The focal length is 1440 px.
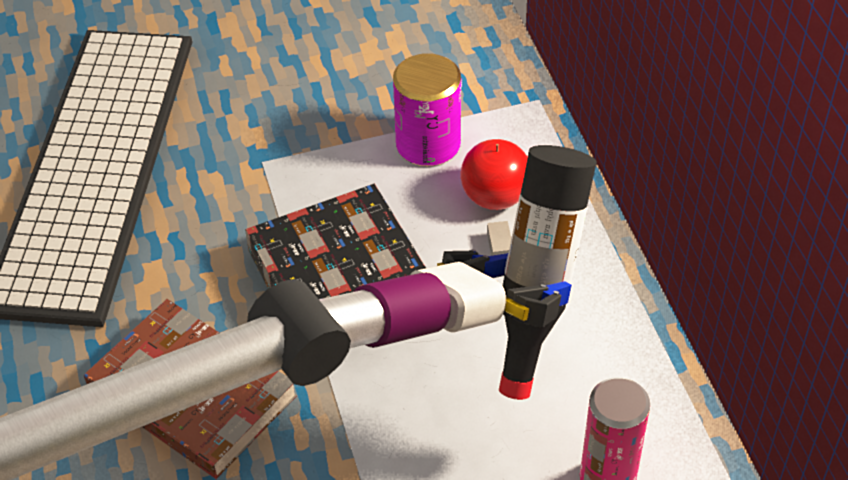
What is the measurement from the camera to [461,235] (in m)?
1.547

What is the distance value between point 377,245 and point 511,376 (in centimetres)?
25.2

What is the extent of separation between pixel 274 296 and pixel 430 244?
0.471 meters

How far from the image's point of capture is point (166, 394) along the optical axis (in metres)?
1.023

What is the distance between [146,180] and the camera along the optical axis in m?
1.593

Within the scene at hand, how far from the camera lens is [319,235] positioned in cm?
150.1

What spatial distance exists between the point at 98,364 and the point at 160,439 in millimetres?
101

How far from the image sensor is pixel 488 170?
1519 mm

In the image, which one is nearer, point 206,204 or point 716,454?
point 716,454

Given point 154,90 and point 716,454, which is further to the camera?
point 154,90

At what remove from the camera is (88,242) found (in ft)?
5.014

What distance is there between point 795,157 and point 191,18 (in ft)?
2.463

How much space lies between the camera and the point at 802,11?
1567 mm

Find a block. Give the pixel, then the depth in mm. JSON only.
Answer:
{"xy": [499, 237], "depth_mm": 1519}

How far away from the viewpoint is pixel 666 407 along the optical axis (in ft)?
4.598

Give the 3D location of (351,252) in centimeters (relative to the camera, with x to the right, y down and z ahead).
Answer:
(-7.5, 1.3, 148.6)

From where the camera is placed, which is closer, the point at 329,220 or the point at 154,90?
the point at 329,220

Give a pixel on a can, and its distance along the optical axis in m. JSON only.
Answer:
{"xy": [427, 109], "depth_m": 1.540}

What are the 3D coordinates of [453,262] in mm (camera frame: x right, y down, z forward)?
(26, 20, 1262)
